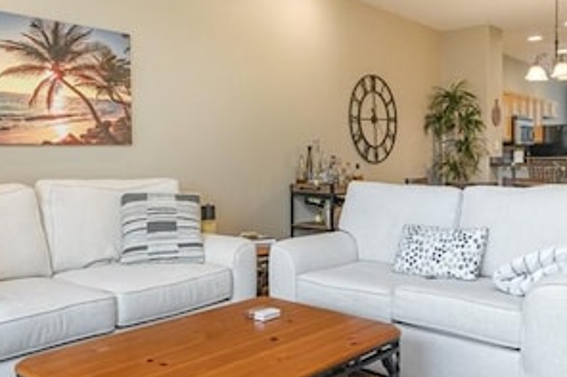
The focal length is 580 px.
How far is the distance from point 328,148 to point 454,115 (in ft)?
6.77

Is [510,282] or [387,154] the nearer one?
[510,282]

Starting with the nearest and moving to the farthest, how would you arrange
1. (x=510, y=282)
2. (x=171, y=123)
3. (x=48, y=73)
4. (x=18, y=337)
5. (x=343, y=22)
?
(x=18, y=337), (x=510, y=282), (x=48, y=73), (x=171, y=123), (x=343, y=22)

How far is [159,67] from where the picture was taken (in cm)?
388

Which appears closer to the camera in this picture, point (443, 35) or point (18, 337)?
point (18, 337)

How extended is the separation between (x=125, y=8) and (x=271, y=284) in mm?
1989

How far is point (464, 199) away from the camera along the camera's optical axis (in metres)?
3.36

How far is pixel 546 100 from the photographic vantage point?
10718 millimetres

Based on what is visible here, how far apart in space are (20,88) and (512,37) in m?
6.41

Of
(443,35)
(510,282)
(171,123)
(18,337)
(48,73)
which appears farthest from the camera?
(443,35)

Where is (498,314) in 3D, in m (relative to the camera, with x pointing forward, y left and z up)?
(2.51, -0.90, -0.53)

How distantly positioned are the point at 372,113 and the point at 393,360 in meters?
4.03

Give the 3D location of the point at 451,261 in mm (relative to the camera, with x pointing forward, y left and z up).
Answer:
(3040, -855, -372)

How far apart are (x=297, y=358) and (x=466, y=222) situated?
1.72 m

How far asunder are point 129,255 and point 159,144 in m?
1.01

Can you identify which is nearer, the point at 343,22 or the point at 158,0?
the point at 158,0

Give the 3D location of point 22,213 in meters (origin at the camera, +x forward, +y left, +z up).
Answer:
(2.90, 1.35, -0.13)

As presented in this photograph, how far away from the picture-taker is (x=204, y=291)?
2974mm

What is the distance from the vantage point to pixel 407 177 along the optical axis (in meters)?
6.61

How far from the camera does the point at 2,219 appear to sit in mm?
2811

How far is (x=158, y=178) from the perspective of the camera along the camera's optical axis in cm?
376

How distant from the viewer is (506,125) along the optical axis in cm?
855

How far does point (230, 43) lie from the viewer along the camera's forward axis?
14.3ft
